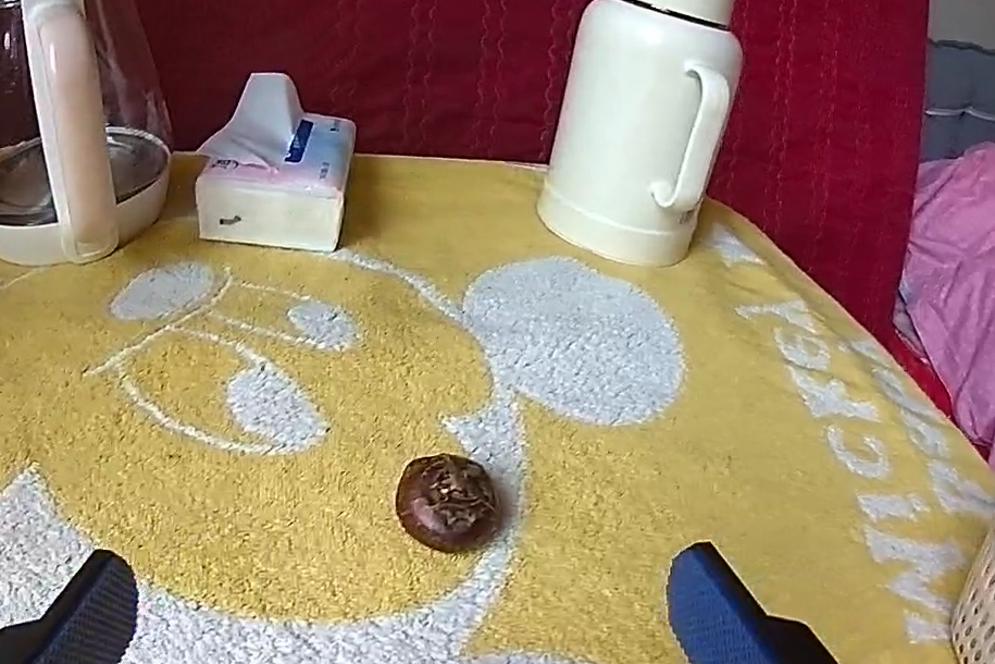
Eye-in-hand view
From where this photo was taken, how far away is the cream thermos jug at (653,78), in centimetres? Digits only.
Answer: 39
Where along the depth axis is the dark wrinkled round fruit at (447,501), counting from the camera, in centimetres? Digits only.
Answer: 25
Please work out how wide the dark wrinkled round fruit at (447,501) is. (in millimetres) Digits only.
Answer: 40
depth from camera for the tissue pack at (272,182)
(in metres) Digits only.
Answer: 0.40
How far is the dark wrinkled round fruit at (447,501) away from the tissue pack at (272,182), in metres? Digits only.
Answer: 0.24
